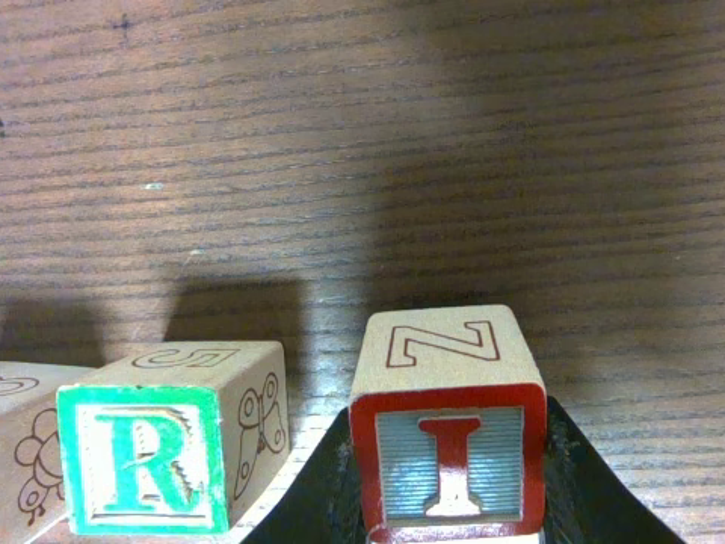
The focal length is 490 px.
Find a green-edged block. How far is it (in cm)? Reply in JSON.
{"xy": [141, 431], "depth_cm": 8.4}
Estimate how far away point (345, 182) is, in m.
0.108
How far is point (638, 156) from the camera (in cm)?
10.3
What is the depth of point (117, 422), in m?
0.084
